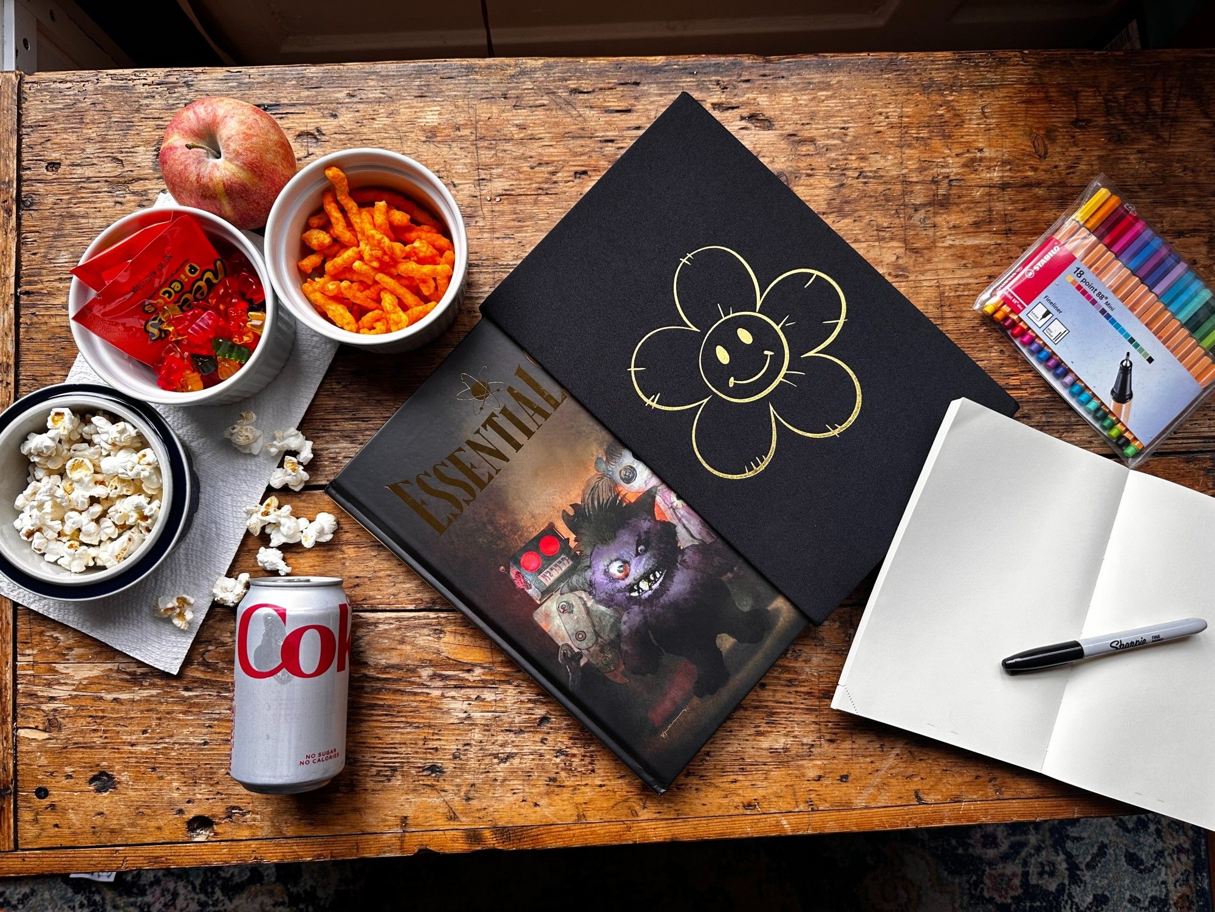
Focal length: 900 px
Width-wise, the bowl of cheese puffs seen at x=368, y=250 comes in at 11.6cm.
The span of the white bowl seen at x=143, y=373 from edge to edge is 13.1cm.
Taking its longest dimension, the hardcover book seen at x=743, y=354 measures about 29.0cm.
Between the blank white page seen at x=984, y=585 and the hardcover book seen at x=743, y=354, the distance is 21.2cm.
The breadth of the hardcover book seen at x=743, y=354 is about 19.1cm.
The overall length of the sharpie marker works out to 12.9cm.
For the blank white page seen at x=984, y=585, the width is 13.0cm.
